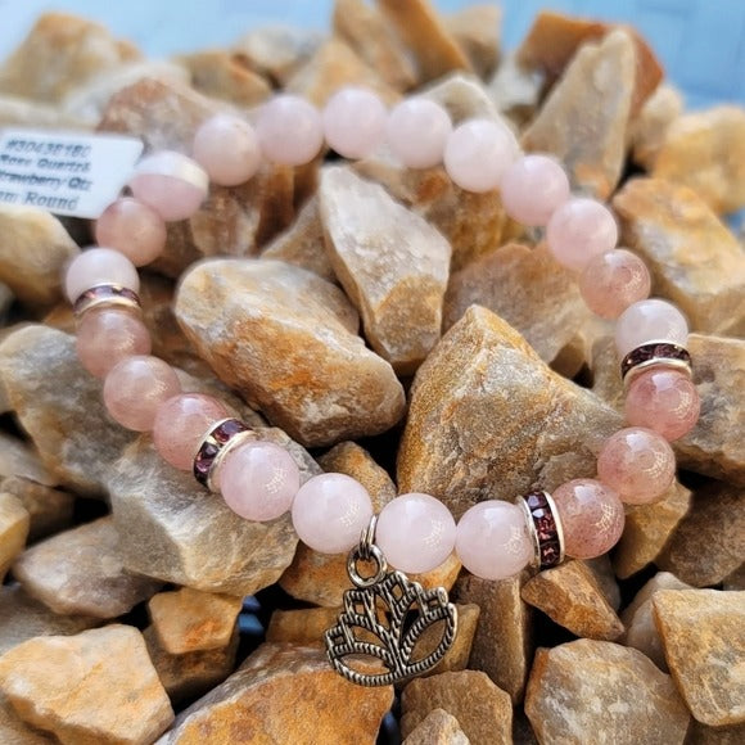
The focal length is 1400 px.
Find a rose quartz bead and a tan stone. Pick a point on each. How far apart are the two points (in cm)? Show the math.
Rose quartz bead: at (258, 481), depth ≈ 14.1 cm
Tan stone: at (283, 695), depth ≈ 13.5 cm
Offset in the image plane ≈ 2.0 cm
Depth offset = 14.1 - 13.5 = 0.6 cm
Straight-line distance = sqrt(offset in the image plane^2 + depth offset^2) = sqrt(2.0^2 + 0.6^2) = 2.1 cm
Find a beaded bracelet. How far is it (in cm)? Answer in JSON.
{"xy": [338, 495], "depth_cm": 14.1}
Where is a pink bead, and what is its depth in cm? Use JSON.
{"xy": [415, 532], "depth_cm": 14.0}
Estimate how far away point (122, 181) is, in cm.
17.4
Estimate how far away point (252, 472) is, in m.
0.140
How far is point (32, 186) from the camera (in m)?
0.175
